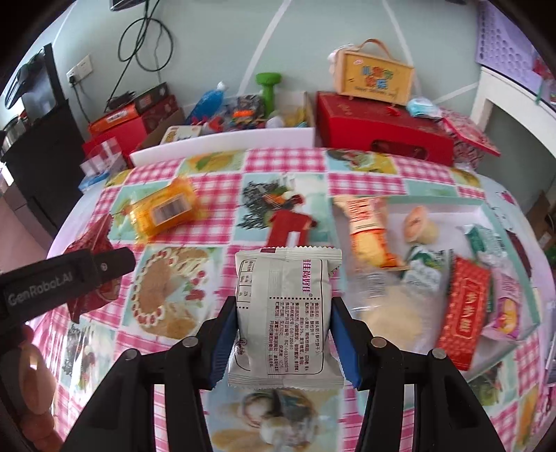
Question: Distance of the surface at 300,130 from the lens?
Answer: 0.342 m.

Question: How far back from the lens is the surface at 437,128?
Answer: 0.381 m.

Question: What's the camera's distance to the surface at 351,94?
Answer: 0.436 m.

